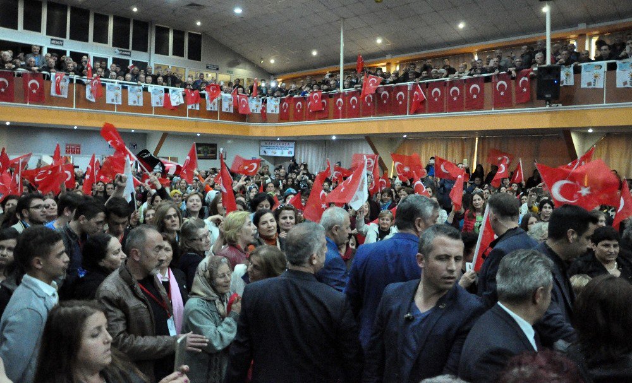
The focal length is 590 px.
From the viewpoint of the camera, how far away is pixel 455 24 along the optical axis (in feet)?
72.4

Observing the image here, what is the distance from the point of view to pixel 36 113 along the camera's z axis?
2095cm

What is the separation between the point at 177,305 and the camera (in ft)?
13.7

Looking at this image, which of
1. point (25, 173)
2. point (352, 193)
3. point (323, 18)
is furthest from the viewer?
point (323, 18)

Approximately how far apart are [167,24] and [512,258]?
28424 millimetres

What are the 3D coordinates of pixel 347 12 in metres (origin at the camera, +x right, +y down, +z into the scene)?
(1.25, -7.04, 23.30)

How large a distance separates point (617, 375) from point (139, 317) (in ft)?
8.55

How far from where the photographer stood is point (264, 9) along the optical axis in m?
25.2

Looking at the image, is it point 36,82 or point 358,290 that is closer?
point 358,290

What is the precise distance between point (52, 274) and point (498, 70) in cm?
1527

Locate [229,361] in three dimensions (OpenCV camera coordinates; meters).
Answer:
(-0.49, 0.98, 3.40)

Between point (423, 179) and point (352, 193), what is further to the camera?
point (423, 179)

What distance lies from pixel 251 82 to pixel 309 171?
6456 millimetres

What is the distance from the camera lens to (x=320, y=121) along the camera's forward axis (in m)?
22.7

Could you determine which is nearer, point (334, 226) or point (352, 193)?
point (334, 226)

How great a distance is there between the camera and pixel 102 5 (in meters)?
26.0

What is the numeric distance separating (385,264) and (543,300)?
3.92 ft

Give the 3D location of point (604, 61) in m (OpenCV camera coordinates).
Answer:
(7.05, -3.18, 14.52)

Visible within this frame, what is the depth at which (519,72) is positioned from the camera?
631 inches

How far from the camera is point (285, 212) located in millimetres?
6656

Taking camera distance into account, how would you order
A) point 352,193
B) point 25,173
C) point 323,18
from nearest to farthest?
point 352,193 < point 25,173 < point 323,18

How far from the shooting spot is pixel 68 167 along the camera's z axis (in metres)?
12.4

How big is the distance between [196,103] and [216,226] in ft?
56.5
